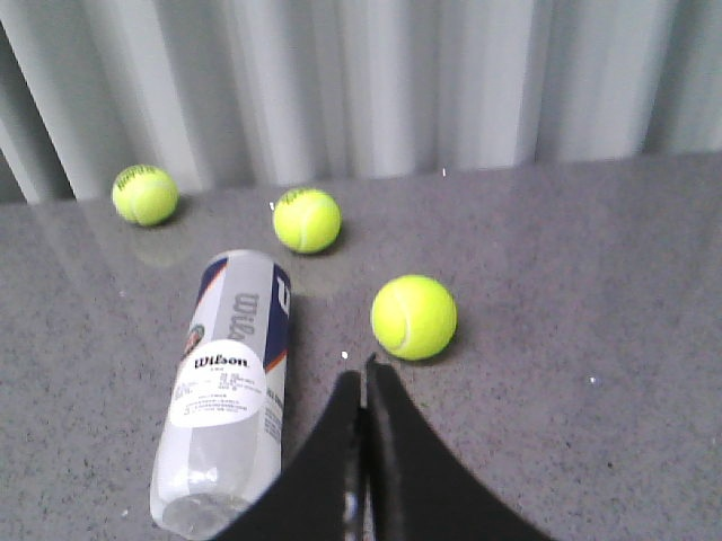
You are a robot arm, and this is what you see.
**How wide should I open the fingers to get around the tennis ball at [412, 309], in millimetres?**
The real width of the tennis ball at [412, 309] is roughly 67 millimetres.

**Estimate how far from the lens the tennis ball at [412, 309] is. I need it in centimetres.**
Measured from the camera, the tennis ball at [412, 309] is 41.5 centimetres away.

